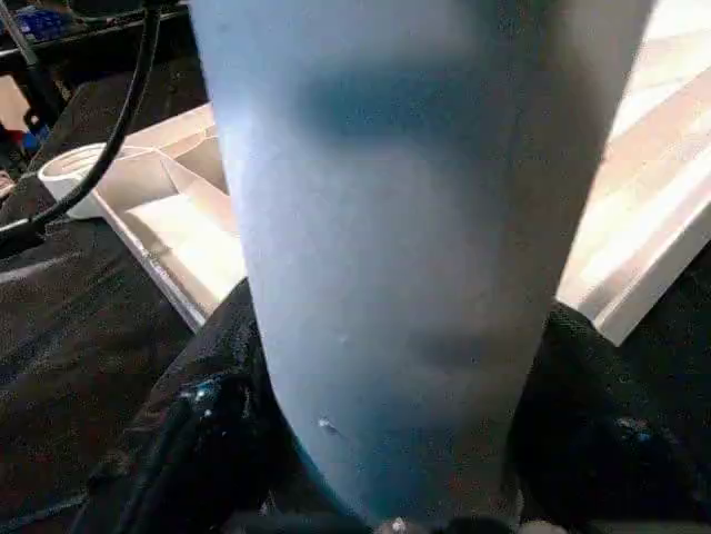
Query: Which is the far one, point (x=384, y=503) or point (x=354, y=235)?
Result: point (x=384, y=503)
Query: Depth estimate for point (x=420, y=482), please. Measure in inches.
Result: 3
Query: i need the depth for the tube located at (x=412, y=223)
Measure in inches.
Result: 2
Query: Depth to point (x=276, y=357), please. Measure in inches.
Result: 3
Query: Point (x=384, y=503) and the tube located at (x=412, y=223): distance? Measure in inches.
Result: 2
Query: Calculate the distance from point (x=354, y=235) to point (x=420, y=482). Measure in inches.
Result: 2
